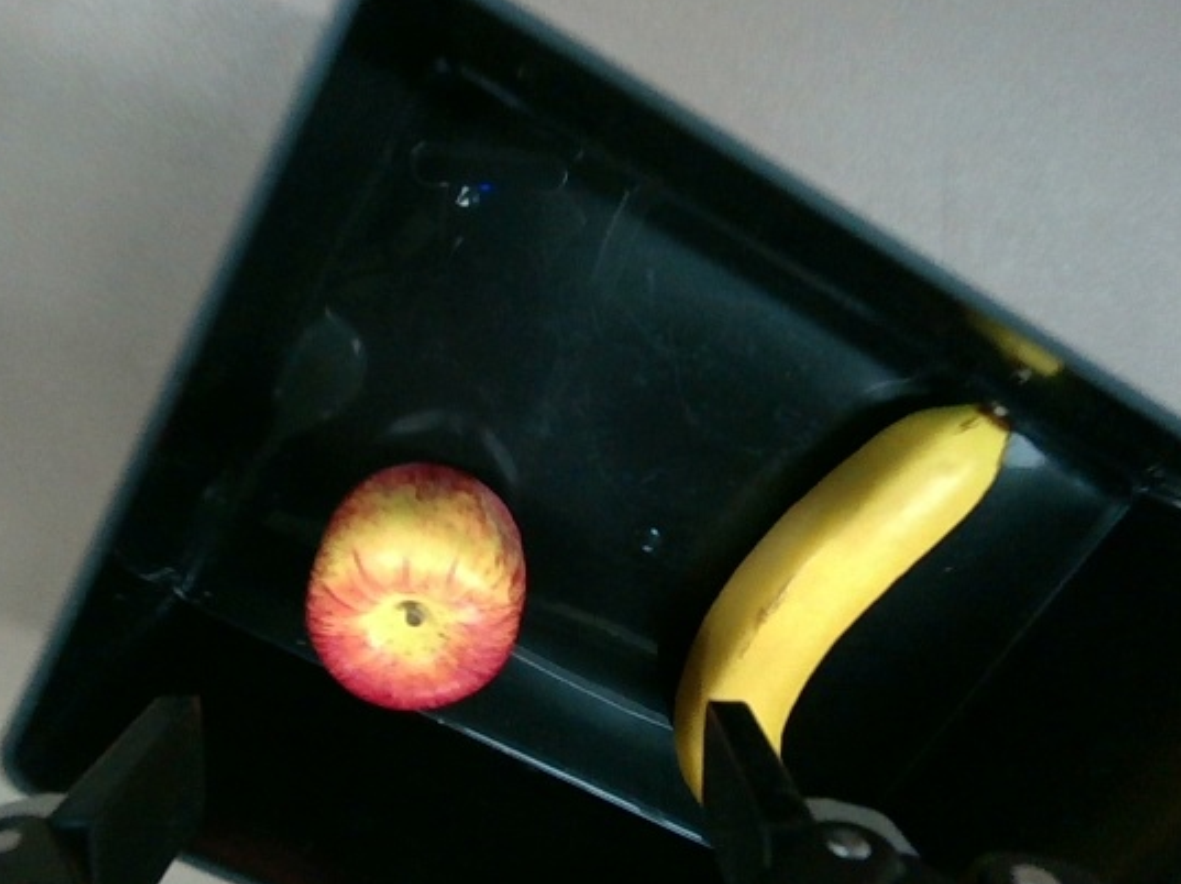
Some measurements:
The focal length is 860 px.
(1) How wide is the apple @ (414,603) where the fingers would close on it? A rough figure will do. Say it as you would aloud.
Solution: Six centimetres.
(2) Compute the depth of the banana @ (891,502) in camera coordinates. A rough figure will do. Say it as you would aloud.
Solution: Twenty-eight centimetres.
